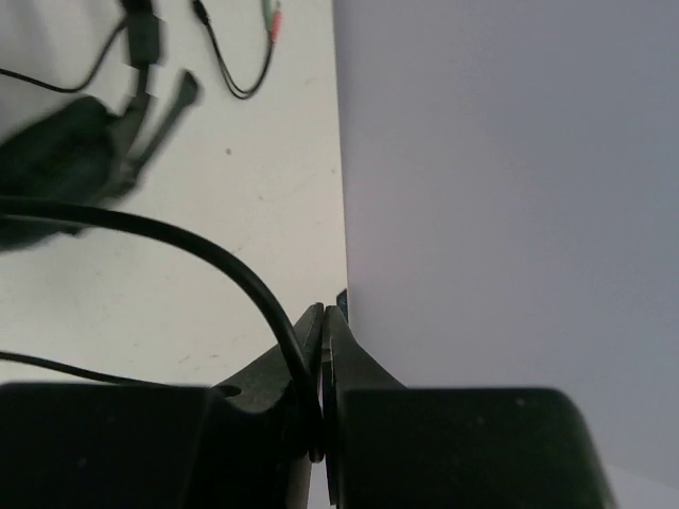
Tell me the distance between the spot at pixel (298, 274) and the blurred earcup @ (58, 154).
Answer:
roughly 41.2 cm
The blurred earcup @ (58, 154) or the boom mic @ (178, 102): which one is farther away from the camera?
Answer:
the boom mic
Seen from the camera, which is farther off, the spot at pixel (476, 278) or the spot at pixel (136, 165)?
Answer:
the spot at pixel (476, 278)
From where this photo was taken, how far away is the spot at pixel (357, 160)?
Answer:
roughly 62.9 cm
How far away from the viewer does the spot at pixel (648, 146) sit?
Answer:
roughly 43.4 cm
What is the direct line distance between the spot at pixel (423, 273) and the boom mic @ (178, 102)?
Answer:
roughly 47.8 cm
Kindly provide the distance between the spot at pixel (476, 278) and the spot at pixel (648, 146).
Answer:
roughly 25.5 cm
